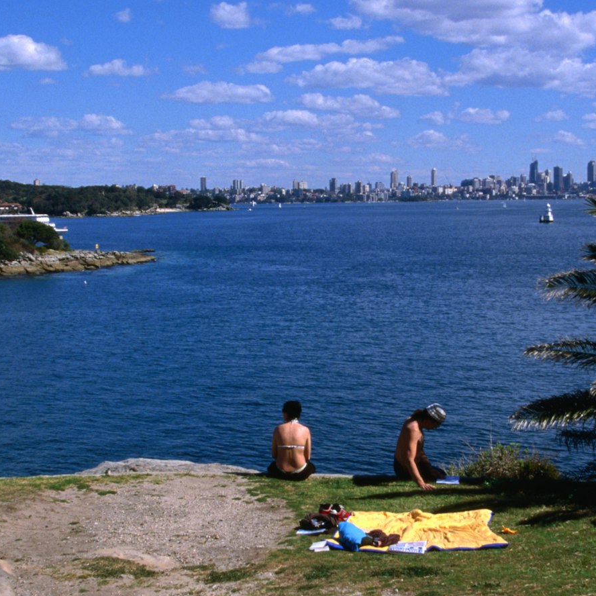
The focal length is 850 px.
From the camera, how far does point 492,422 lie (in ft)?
83.1

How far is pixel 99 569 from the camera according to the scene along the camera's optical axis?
9331 mm

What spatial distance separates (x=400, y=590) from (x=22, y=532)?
16.8 feet

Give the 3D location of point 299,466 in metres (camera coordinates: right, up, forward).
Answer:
(0.03, -2.59, 13.18)

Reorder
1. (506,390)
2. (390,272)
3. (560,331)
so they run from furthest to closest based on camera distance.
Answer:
(390,272) > (560,331) > (506,390)

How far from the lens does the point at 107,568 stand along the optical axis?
9.34 metres

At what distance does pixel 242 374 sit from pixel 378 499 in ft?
71.3

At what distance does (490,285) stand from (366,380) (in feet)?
103

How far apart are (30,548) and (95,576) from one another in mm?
1438

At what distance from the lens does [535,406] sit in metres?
12.5

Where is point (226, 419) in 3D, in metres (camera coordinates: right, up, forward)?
(-2.26, -3.84, 27.05)

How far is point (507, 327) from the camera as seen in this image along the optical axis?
1644 inches

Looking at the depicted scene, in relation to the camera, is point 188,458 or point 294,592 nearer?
point 294,592

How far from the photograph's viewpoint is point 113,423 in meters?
27.1

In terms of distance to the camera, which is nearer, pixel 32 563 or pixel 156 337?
pixel 32 563

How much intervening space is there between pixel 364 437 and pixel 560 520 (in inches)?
559

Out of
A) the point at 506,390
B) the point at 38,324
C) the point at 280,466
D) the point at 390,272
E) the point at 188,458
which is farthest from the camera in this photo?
the point at 390,272

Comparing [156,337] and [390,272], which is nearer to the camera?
[156,337]

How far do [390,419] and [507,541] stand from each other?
1654cm

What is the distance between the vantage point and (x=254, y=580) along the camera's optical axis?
8755 millimetres

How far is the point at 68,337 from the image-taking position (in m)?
44.6

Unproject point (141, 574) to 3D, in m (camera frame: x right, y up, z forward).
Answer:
(-1.68, -2.97, 9.19)

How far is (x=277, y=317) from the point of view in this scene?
1913 inches
